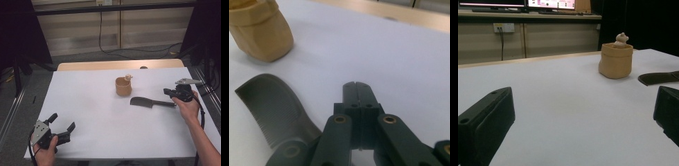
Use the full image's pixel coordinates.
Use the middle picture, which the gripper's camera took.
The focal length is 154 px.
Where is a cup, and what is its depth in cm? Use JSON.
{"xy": [256, 30], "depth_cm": 19.2}
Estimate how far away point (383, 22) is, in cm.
28.2
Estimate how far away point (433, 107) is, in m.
0.17
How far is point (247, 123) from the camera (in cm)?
17.1
